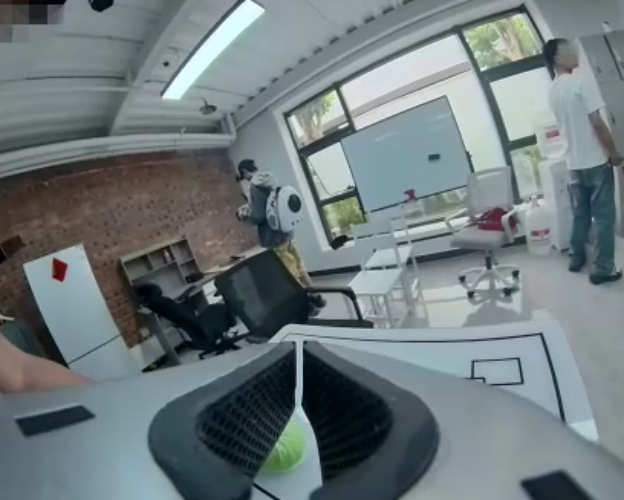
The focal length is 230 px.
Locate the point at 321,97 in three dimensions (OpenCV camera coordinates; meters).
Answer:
(0.166, -2.156, 2.875)

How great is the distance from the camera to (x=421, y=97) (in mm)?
2360

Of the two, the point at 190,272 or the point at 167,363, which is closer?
the point at 167,363

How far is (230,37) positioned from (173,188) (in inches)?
85.43

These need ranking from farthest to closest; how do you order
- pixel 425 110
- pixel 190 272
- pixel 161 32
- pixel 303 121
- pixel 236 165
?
pixel 236 165 → pixel 303 121 → pixel 190 272 → pixel 425 110 → pixel 161 32

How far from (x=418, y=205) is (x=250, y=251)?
99.84 inches

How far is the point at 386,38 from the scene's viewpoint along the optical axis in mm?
2001

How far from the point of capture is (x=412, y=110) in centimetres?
194.8

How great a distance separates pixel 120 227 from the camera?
215.6cm

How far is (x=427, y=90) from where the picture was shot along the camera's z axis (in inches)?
90.26

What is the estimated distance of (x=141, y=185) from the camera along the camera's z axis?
240.3 cm

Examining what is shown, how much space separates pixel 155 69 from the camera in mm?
1531

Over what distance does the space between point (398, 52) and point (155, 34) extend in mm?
2665

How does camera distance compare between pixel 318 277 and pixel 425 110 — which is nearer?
pixel 425 110

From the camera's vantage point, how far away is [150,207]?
2.487m

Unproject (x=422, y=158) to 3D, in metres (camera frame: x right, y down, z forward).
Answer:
(1.106, -0.888, 2.074)

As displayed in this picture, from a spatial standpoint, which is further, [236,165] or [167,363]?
[236,165]

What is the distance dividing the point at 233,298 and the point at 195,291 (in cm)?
156.1

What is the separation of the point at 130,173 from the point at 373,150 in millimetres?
2903

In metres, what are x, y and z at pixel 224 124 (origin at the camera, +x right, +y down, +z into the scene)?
(-1.391, -1.994, 3.216)

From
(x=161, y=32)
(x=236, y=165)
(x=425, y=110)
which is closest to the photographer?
(x=161, y=32)

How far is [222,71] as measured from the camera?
2.036 metres

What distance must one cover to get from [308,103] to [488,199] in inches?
104.72
